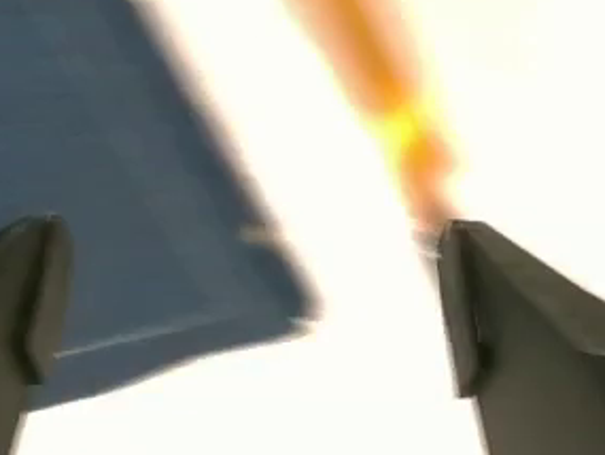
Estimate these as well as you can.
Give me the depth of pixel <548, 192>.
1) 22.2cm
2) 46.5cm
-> 1
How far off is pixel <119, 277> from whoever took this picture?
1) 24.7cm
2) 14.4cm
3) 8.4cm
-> 1
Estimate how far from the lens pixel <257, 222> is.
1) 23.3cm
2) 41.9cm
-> 1
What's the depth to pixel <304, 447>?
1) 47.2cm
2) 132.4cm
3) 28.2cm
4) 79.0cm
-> 3
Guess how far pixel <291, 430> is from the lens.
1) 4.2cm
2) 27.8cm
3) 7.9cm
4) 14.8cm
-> 2
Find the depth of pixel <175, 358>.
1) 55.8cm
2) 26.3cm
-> 2
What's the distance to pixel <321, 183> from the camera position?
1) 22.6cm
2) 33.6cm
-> 1
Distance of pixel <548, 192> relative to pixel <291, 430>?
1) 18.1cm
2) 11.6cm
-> 2
